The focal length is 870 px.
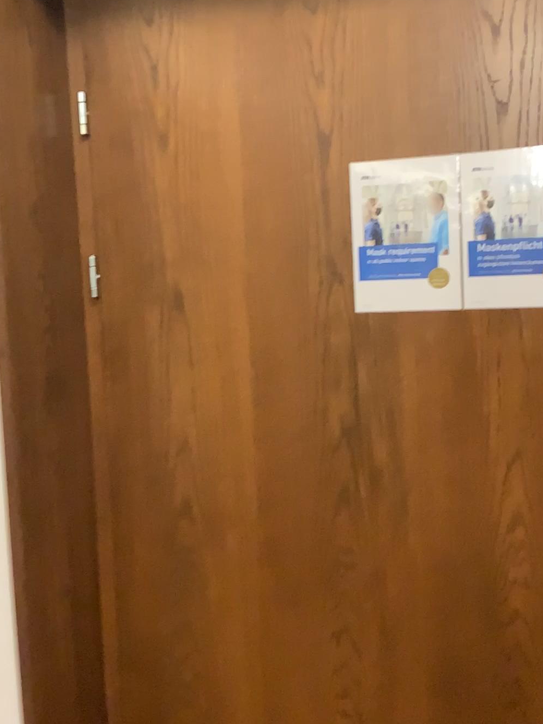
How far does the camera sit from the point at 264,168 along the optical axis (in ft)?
5.70

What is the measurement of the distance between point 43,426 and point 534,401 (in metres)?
0.98

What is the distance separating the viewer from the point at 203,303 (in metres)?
1.82

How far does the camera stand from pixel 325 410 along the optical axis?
5.81ft

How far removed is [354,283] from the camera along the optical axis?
173 cm

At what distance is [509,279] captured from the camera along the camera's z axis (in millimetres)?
1630

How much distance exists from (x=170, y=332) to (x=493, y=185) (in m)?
0.73

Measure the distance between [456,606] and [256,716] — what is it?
20.4 inches

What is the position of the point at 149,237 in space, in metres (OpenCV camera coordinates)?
(-0.26, -0.27, 1.86)

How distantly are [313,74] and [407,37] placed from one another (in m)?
0.20

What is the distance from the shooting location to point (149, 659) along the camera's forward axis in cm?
197

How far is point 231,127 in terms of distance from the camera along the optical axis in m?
1.75

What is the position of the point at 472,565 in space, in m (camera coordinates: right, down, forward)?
(0.40, 0.40, 1.73)

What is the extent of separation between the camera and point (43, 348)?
181cm

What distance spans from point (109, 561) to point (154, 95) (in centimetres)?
104

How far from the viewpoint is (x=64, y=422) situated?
184 centimetres

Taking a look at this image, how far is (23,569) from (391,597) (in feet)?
2.42

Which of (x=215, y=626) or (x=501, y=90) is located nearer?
(x=501, y=90)

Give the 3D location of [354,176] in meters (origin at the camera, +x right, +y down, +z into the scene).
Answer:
(0.16, -0.36, 1.69)
